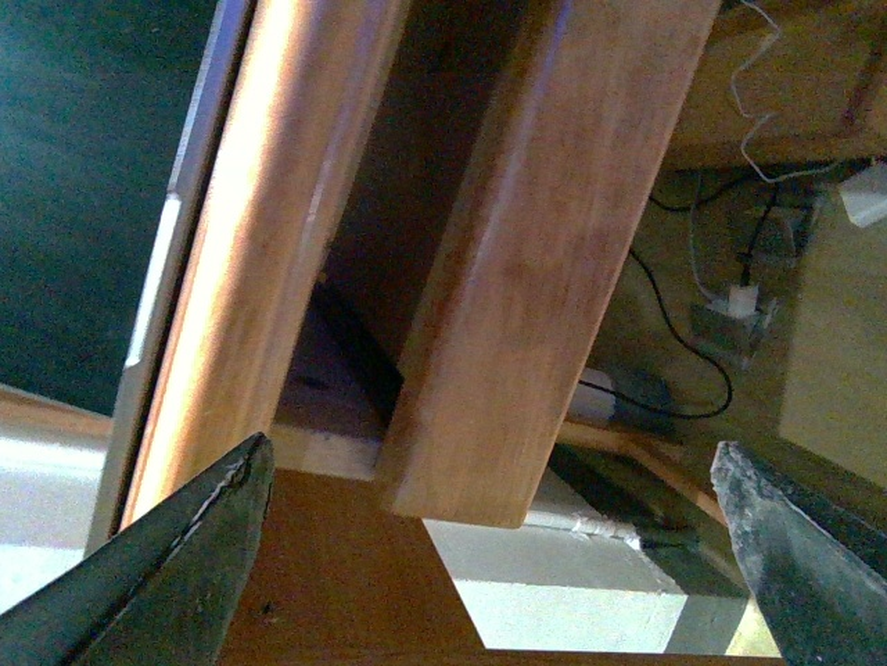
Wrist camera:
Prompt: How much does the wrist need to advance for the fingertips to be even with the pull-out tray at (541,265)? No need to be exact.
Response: 5 centimeters.

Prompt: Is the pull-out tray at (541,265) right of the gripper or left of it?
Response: Right.

